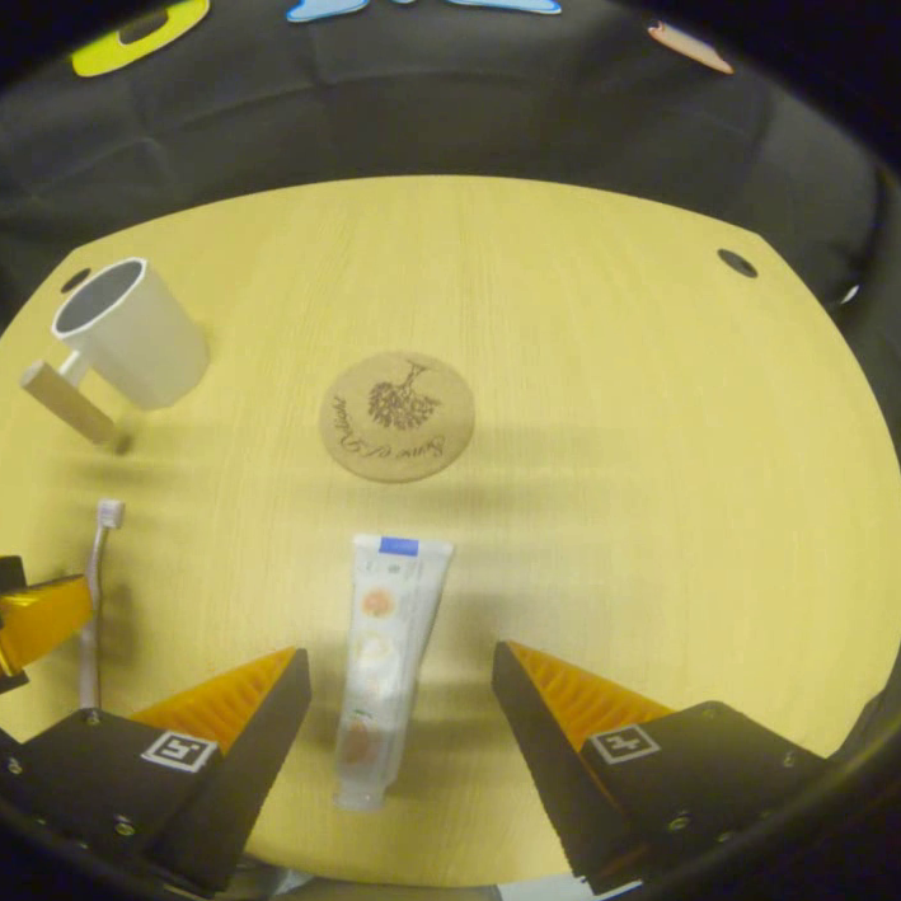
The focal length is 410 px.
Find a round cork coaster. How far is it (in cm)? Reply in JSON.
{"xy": [400, 411], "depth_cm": 24.1}
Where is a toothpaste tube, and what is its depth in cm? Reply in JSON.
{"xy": [400, 567], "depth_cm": 20.0}
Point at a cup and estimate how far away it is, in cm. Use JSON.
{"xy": [128, 332], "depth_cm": 18.9}
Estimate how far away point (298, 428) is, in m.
0.25
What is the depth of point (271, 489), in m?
0.23
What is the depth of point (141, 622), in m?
0.21
